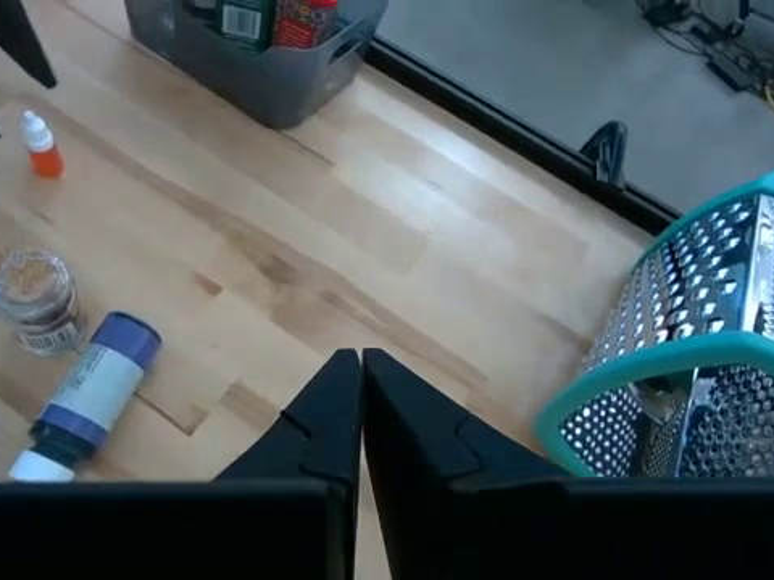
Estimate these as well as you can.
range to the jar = 261 mm
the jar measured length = 61 mm
